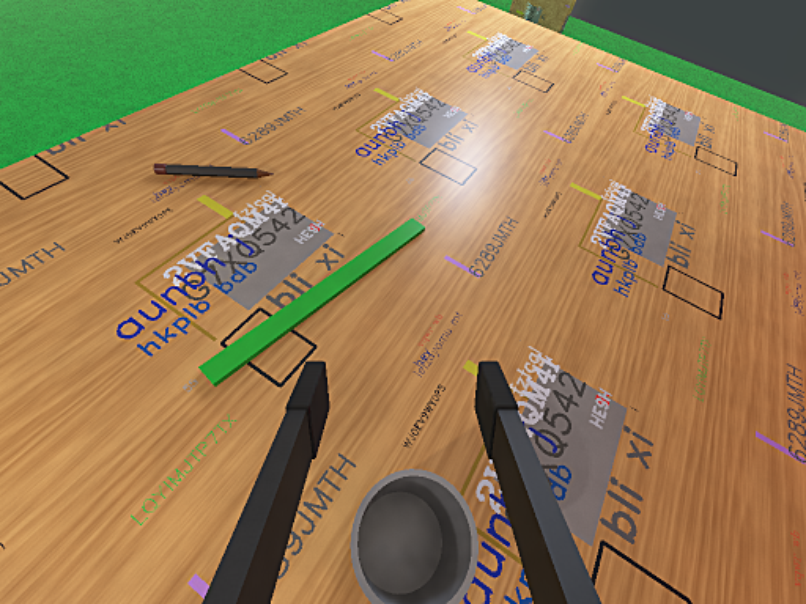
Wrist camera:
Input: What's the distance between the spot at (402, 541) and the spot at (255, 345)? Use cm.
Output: 17.6
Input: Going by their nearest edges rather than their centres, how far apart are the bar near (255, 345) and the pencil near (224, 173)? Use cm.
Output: 14.4
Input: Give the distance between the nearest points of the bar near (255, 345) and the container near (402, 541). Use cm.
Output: 13.6
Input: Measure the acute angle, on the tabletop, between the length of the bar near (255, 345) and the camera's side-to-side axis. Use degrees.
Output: 48
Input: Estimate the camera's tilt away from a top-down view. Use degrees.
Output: 34
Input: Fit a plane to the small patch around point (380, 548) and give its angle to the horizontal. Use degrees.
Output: 0
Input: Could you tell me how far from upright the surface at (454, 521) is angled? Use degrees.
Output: 2
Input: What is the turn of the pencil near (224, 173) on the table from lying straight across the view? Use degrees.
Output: 6
